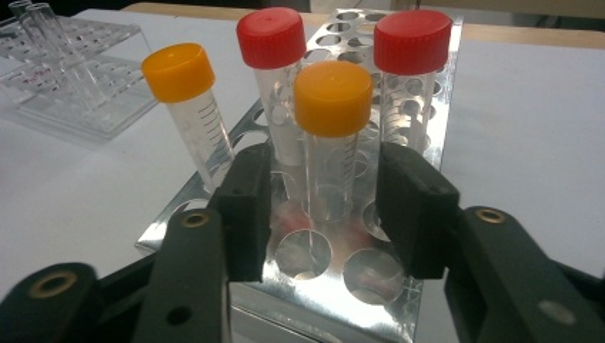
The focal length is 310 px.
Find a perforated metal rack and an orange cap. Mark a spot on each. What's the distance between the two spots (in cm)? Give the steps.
Perforated metal rack: pixel (334, 293), depth ≈ 9.8 cm
Orange cap: pixel (174, 67), depth ≈ 9.3 cm
Gap in the image plane ≈ 8.5 cm
Depth gap = 9.8 - 9.3 = 0.5 cm
Distance = √(gap in the image plane² + depth gap²) = √(8.5² + 0.5²) = 8.5 cm
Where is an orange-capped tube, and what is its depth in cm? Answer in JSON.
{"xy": [333, 83], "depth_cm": 7.8}
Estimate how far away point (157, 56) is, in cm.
9.9
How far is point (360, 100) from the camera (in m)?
0.08
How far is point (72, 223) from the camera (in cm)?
21.9
